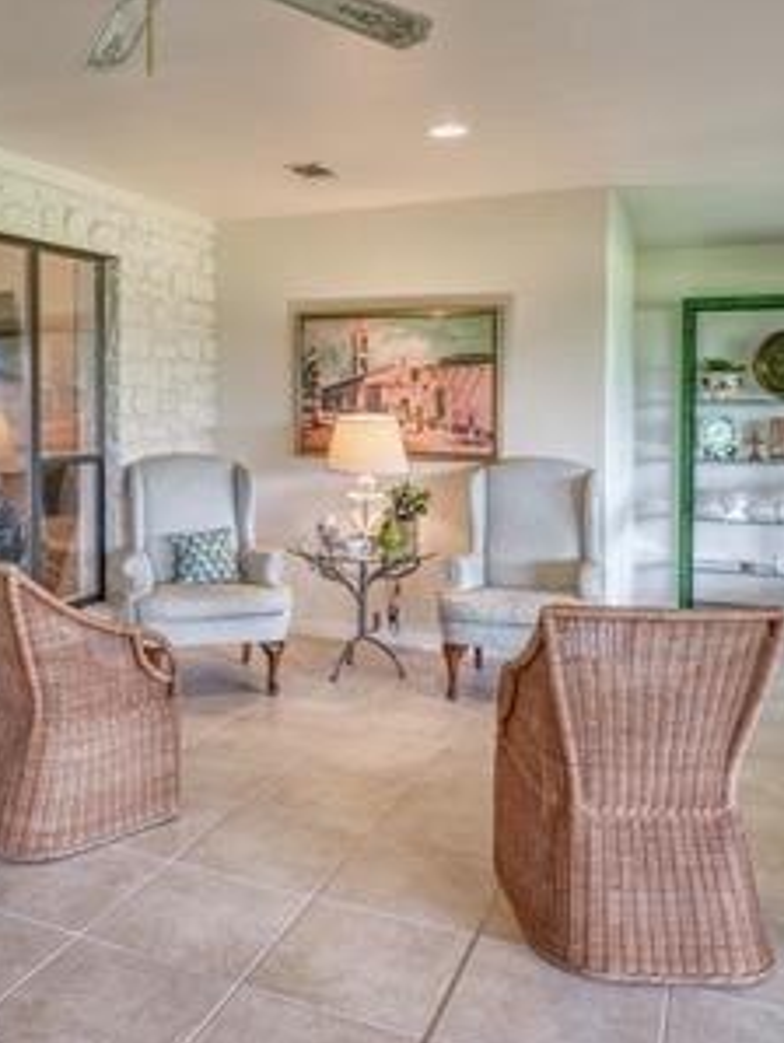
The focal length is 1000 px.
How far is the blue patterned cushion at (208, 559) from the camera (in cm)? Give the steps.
Edge pixels: (169, 555), (239, 555)
Physical size ≈ 34.6 cm
Size in the image = 239 - 169 = 70 px
Depth = focal length * physical size / size in the image = 1000 * 34.6 / 70 = 494.3 cm
